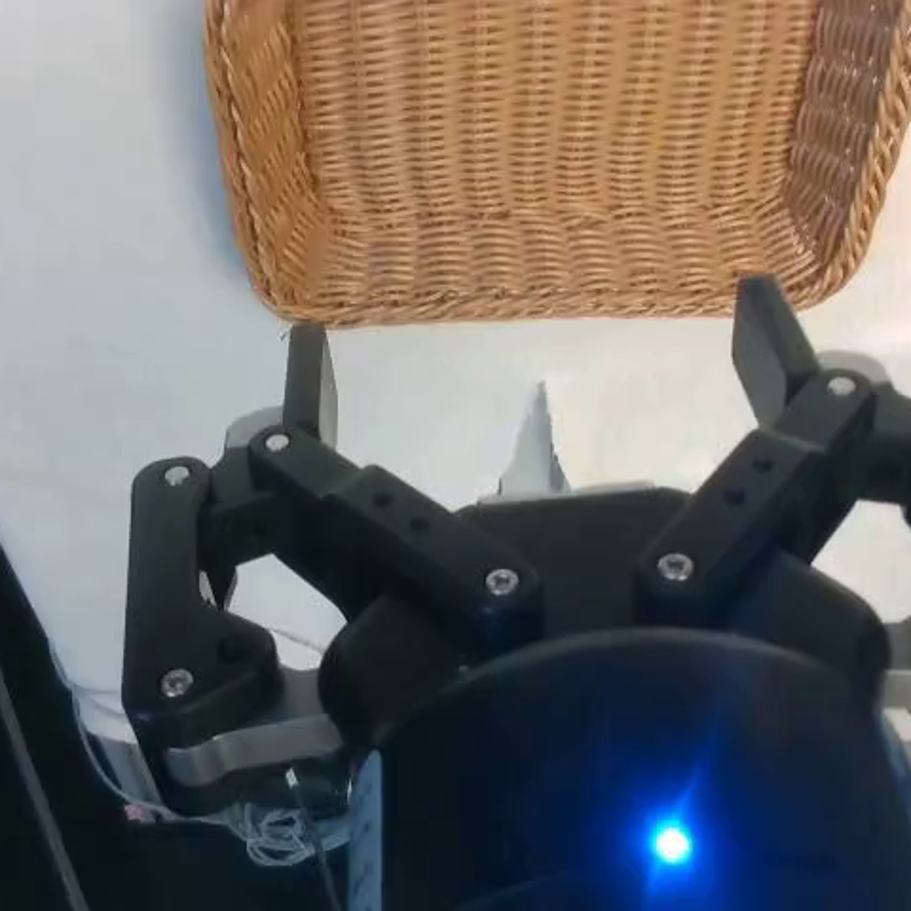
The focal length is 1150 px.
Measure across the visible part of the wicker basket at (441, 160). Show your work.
Real size ≈ 29.8 cm
Edges: (224, 162), (894, 162)
Size in the image = 894 - 224 = 670 px
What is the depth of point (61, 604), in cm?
84.9
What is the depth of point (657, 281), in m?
0.58
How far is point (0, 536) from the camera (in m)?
0.80
